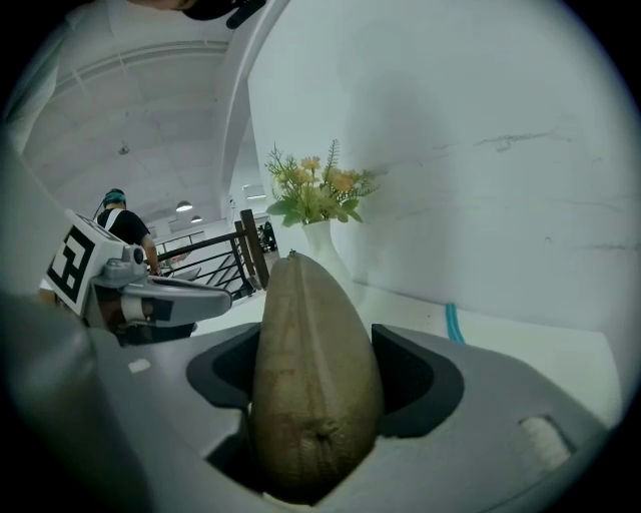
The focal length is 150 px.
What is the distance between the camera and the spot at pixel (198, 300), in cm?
Somewhere near 11.4 centimeters.
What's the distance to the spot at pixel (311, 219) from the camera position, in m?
Somewhere near 0.262 meters.
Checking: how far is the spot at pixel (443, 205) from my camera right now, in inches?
I'd estimate 8.2 inches.
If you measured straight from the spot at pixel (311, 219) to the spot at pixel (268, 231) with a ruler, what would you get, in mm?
5002 millimeters
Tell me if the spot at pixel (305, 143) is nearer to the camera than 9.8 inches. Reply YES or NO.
NO
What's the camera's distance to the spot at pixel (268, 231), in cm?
Approximately 490.4 centimeters.
